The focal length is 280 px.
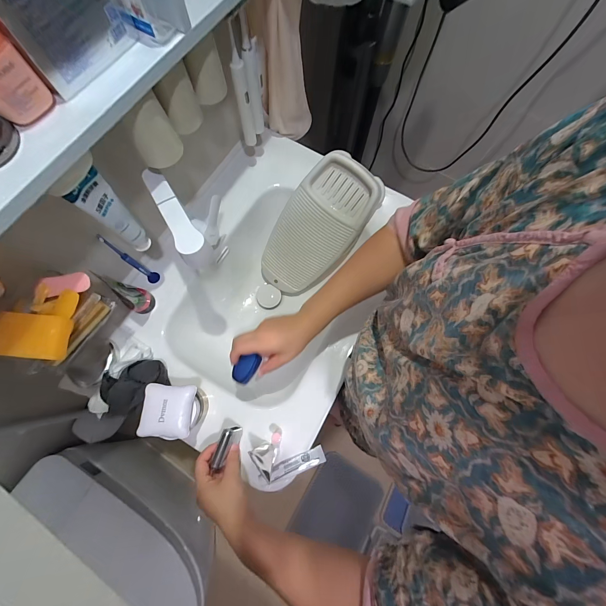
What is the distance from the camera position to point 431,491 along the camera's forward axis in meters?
0.241

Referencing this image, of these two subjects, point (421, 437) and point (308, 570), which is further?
point (308, 570)

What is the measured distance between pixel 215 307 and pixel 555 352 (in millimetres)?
627

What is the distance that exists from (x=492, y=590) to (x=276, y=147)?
2.685 ft

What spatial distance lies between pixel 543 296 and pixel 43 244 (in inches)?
27.85

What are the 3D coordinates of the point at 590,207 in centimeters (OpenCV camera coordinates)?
(18.7, -6.2, 18.1)

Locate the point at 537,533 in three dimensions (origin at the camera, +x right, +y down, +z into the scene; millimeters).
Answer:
(131, 129, 155)

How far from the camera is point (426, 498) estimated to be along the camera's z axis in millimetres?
245

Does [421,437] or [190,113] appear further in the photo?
[190,113]

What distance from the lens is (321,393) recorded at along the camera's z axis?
54.6cm

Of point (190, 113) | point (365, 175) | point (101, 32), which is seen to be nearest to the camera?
point (101, 32)

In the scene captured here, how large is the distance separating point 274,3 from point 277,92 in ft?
0.557

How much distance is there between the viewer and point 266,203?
2.324 feet

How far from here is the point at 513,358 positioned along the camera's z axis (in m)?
0.188

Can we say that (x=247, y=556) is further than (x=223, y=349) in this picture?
No

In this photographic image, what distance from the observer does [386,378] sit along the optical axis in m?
0.349

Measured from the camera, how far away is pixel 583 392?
0.510 feet

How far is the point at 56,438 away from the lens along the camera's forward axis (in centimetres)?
97.9

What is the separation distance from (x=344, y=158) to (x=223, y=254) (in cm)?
35.2

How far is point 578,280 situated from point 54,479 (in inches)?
50.09

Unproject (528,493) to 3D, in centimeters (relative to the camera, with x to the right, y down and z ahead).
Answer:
(13.2, 11.1, 16.2)

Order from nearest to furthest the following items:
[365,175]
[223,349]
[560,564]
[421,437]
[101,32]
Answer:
[560,564] → [421,437] → [101,32] → [365,175] → [223,349]

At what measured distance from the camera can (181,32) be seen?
33.2cm
